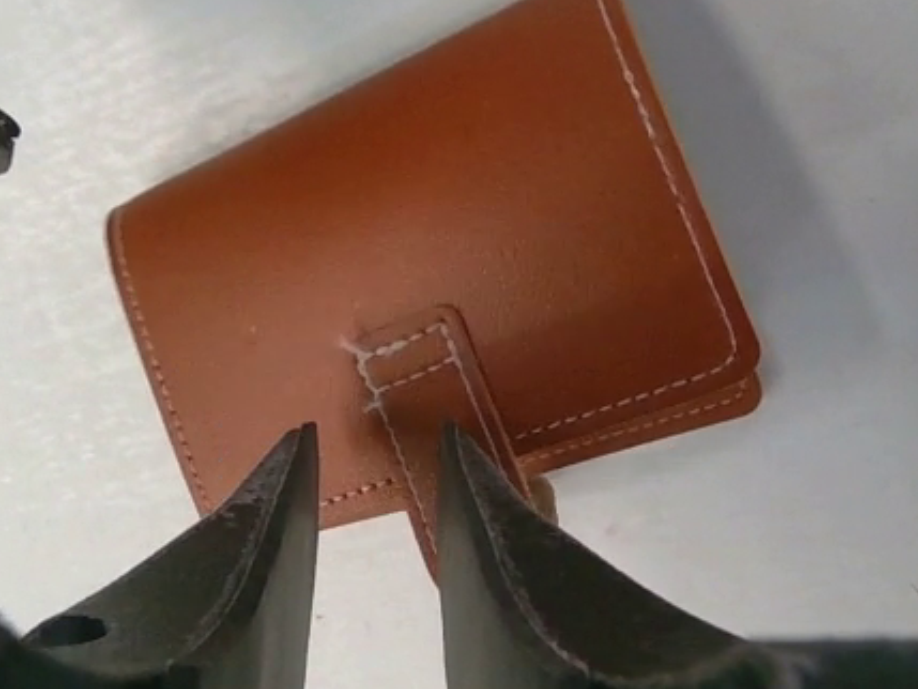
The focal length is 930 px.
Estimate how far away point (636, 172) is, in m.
0.135
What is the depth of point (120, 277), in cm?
17.3
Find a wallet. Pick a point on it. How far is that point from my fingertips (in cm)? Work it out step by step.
Where the fingertips would meet: at (374, 447), depth ~ 14.9 cm
Wallet: at (435, 257), depth ~ 14.8 cm
Ahead = object depth - fingertip depth = 14.8 - 14.9 = -0.1 cm
Right of the fingertips ~ 1.0 cm
Down from the fingertips ~ -3.0 cm
Distance = sqrt(ahead**2 + right**2 + down**2) = sqrt((-0.1)**2 + 1.0**2 + (-3.0)**2) = 3.2 cm
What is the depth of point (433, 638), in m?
0.214
